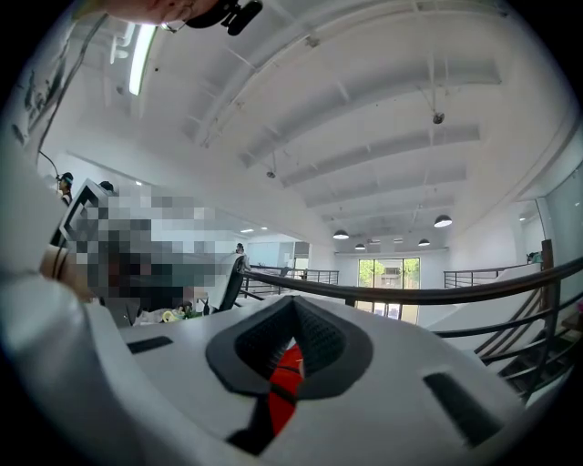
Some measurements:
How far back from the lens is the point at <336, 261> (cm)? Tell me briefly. The point at <336, 261> is at a depth of 867.5 cm.
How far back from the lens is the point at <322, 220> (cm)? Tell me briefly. The point at <322, 220> is at a depth of 699.2 cm.
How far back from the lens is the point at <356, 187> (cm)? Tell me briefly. The point at <356, 187> is at a depth of 450.8 cm.
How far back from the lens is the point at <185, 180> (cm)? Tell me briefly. The point at <185, 180> is at a depth of 260.7 cm.
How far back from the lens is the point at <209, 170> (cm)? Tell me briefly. The point at <209, 170> is at a depth of 301.0 cm.
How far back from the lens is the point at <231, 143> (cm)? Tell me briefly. The point at <231, 143> is at a depth of 306.3 cm.
